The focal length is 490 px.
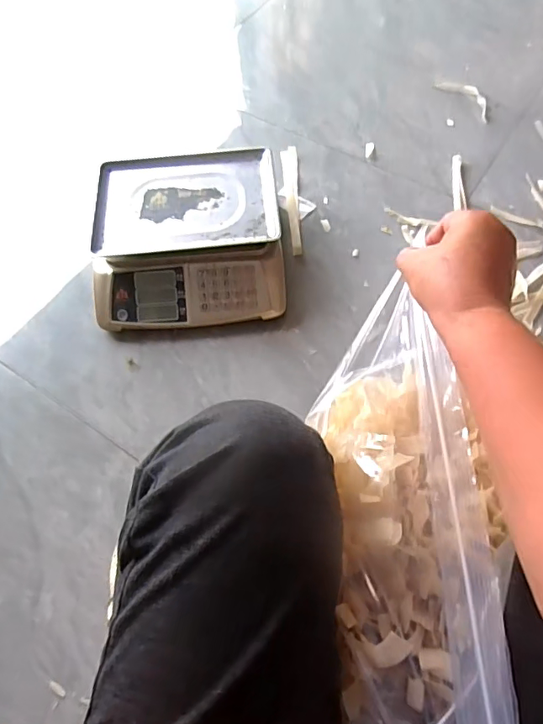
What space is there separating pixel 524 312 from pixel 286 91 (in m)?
0.780

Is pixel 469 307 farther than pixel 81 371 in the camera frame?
No

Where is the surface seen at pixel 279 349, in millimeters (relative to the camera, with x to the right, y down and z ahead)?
(14, -22, 882)

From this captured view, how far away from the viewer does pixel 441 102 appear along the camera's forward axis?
1177mm

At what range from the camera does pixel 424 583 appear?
0.411 m

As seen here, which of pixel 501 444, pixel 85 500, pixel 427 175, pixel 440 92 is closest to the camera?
pixel 501 444

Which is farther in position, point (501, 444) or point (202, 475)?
point (202, 475)

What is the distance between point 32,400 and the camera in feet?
2.807

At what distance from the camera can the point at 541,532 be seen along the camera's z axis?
23.3 centimetres

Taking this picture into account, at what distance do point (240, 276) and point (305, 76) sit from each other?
67.2 centimetres

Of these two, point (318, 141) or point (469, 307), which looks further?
point (318, 141)

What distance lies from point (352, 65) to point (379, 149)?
304 mm

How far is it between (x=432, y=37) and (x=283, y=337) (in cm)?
99.9

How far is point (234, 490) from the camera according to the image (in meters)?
0.347

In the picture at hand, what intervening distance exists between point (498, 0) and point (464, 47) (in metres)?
0.268

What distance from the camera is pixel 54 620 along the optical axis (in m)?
0.702

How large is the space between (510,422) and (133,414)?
2.234 ft

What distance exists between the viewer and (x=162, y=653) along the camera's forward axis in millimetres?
317

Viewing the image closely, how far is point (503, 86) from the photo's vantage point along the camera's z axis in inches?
46.78

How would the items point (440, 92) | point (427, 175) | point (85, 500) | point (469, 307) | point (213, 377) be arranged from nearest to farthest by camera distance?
point (469, 307), point (85, 500), point (213, 377), point (427, 175), point (440, 92)

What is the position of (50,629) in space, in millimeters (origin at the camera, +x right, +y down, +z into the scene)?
(-313, 379, 698)

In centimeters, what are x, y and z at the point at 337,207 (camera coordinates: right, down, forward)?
(13.9, -32.6, 103.8)

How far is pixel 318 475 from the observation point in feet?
1.263
